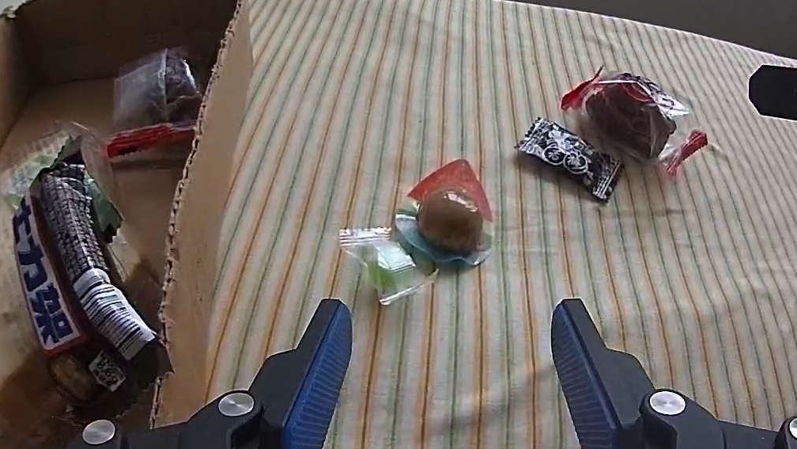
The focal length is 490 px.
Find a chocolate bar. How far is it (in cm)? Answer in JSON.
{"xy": [546, 142], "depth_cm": 23.3}
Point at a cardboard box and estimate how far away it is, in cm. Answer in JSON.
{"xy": [46, 63], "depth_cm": 21.7}
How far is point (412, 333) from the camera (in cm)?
16.5
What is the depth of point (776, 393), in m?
0.16
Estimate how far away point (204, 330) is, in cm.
14.3
